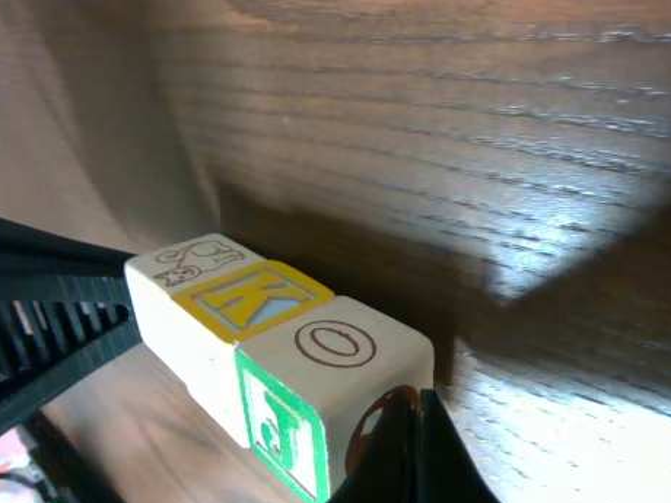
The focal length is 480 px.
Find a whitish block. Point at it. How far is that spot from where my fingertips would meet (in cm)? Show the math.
Where the fingertips would meet: pixel (401, 431), depth ≈ 9.5 cm
Whitish block: pixel (324, 366), depth ≈ 9.2 cm
Ahead = object depth − fingertip depth = 9.2 − 9.5 = -0.3 cm
Right of the fingertips ≈ -1.5 cm
Down from the fingertips ≈ -1.4 cm
Distance = √(ahead² + right² + down²) = √((-0.3)² + (-1.5)² + (-1.4)²) = 2.1 cm
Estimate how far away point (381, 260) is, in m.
0.110
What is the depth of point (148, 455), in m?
0.300
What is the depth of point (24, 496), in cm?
44.4
